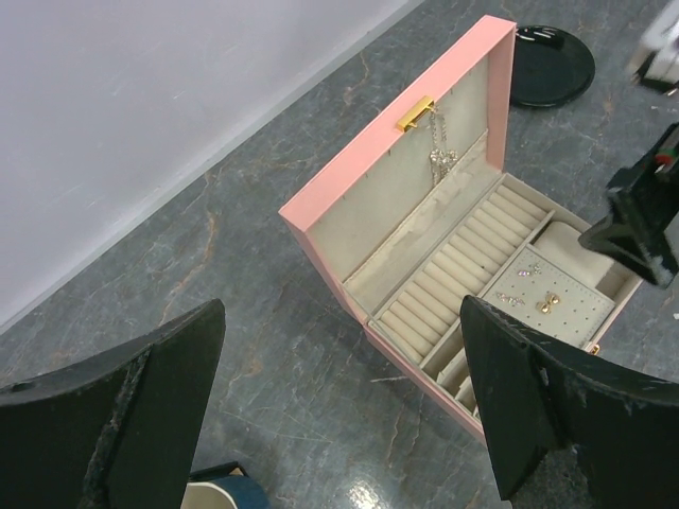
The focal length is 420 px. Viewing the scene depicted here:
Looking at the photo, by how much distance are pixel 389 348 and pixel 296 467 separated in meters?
0.171

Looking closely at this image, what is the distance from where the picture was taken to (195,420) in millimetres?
121

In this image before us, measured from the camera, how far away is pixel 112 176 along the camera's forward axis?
0.527 meters

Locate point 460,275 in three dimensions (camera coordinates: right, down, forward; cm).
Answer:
(11.8, 1.9, 42.5)

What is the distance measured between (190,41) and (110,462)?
1.712ft

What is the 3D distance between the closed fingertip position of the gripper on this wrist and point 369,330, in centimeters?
26.1

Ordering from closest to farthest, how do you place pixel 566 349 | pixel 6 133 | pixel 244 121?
pixel 566 349 → pixel 6 133 → pixel 244 121

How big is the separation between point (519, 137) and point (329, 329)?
36.0 cm

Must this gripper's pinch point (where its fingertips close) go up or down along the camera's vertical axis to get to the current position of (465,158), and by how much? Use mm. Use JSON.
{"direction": "up", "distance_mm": 115}

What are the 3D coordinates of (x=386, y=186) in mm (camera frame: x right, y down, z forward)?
(34, -58, 343)

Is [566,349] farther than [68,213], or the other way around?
[68,213]

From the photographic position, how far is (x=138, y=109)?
19.52 inches

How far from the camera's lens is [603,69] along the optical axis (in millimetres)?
586

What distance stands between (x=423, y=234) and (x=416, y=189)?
0.177ft

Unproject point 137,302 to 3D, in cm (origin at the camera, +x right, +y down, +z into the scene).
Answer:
(-26.7, 6.0, 52.9)

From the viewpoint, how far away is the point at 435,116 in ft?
1.094

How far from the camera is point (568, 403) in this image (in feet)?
0.255

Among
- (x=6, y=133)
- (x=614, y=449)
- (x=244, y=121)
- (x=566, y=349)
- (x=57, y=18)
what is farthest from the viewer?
(x=244, y=121)

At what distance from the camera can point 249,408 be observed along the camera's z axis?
465 mm

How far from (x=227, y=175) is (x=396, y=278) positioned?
0.309 meters

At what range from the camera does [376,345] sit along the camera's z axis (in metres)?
0.440

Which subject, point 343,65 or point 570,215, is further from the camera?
point 343,65

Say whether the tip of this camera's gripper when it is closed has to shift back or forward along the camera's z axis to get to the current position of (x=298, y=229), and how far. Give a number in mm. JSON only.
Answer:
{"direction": "forward", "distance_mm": 118}

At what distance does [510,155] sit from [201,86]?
415 mm

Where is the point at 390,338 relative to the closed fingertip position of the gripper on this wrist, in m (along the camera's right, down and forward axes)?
(0.044, 0.059, 0.241)

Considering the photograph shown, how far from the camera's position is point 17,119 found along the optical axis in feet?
1.360

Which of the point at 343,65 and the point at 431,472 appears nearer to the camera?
the point at 431,472
